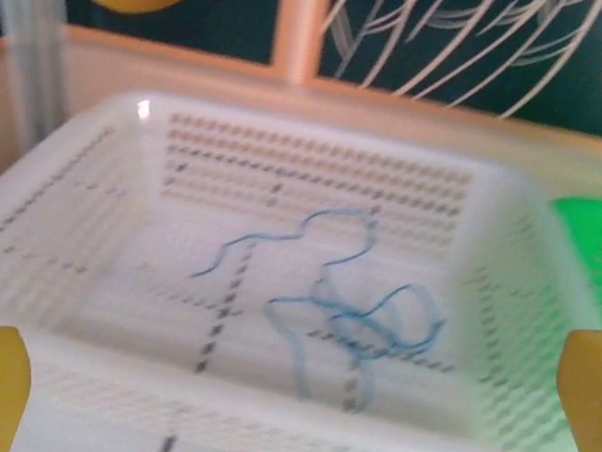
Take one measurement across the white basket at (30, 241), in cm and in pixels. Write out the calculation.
Actual size ≈ 24.1 cm
Edge pixels: (229, 451), (300, 121)
Size in pixels = √((300 − 229)² + (451 − 121)²) = 338 px
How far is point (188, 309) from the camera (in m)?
0.385
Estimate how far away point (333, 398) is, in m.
0.340
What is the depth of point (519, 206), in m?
0.394
